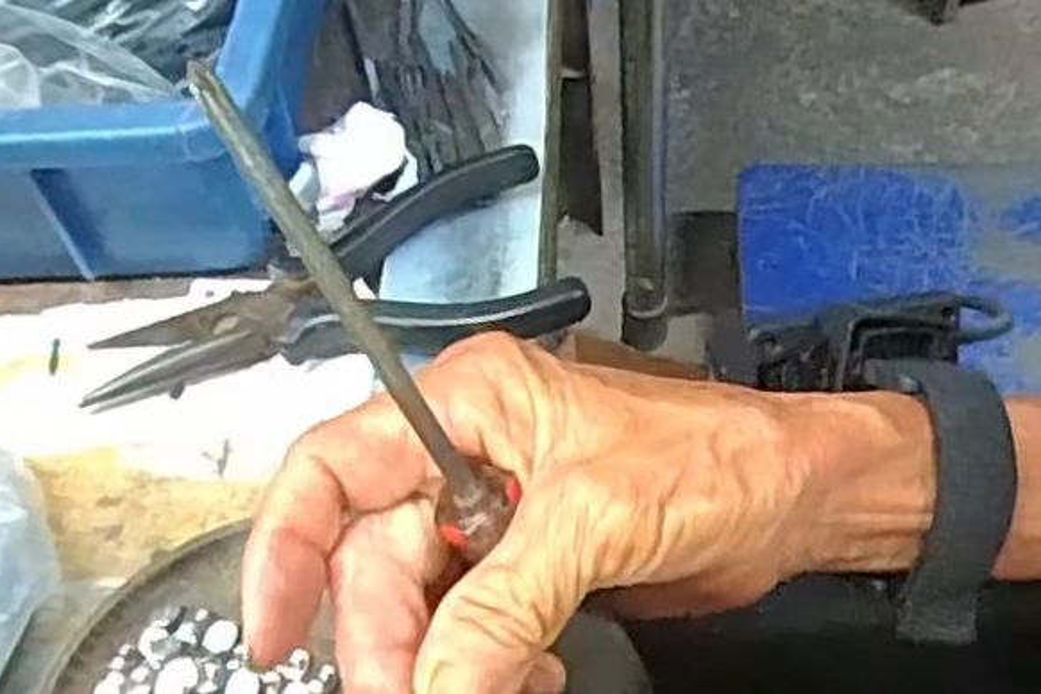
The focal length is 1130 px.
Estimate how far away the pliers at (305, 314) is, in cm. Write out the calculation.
Edges: (94, 344), (535, 176)
Real size across the line of sight: about 15.1 cm
Apparent size = sqrt((535 - 94)^2 + (344 - 176)^2) = 472 px
Distance = focal length * real size / apparent size = 1130 * 15.1 / 472 = 36.2 cm
